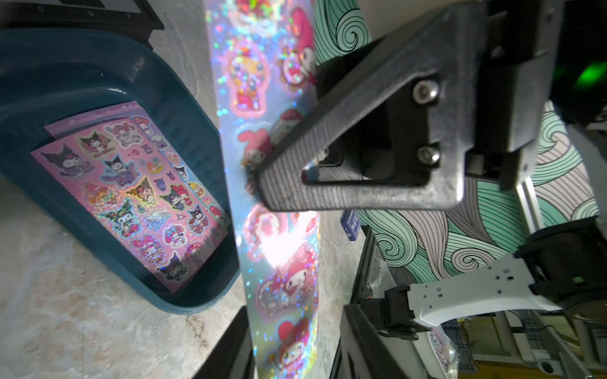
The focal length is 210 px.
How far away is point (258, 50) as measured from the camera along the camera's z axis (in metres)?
0.06

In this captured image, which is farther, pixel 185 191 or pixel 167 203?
pixel 185 191

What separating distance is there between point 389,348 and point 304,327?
0.66 m

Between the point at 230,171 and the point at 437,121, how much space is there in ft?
0.23

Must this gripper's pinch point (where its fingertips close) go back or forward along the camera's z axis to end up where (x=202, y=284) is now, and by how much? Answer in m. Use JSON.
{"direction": "forward", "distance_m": 0.133}

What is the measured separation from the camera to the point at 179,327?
23.1cm

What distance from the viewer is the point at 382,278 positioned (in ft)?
2.29

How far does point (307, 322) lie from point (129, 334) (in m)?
0.21

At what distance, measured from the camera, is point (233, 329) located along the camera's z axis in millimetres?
77

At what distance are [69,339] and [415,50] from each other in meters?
0.28

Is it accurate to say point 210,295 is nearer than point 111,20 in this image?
Yes

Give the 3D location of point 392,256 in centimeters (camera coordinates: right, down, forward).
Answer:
(34.4, 22.0, 78.7)

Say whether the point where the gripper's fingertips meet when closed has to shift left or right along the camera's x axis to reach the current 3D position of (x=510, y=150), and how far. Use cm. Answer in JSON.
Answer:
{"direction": "right", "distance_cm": 7.6}

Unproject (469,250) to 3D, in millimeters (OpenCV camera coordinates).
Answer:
(535, 168, 667)

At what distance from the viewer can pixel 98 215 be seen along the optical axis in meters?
0.20

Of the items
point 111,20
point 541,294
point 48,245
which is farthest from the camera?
point 541,294

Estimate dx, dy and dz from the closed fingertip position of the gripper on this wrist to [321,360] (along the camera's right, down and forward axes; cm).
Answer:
(4.1, 23.2, 28.8)

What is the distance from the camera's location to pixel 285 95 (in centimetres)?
6.7

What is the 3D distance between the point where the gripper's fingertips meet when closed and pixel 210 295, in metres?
0.15

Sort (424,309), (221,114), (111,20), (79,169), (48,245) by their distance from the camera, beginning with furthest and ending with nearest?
(424,309)
(111,20)
(79,169)
(48,245)
(221,114)

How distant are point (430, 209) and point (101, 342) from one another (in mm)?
268

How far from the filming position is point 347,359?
0.08 metres

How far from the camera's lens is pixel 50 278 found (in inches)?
6.70

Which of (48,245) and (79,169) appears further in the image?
(79,169)

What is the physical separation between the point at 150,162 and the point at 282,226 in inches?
9.82

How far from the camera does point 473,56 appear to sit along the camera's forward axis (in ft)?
0.22

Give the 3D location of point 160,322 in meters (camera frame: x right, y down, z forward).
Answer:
(-0.143, 0.125, 0.219)
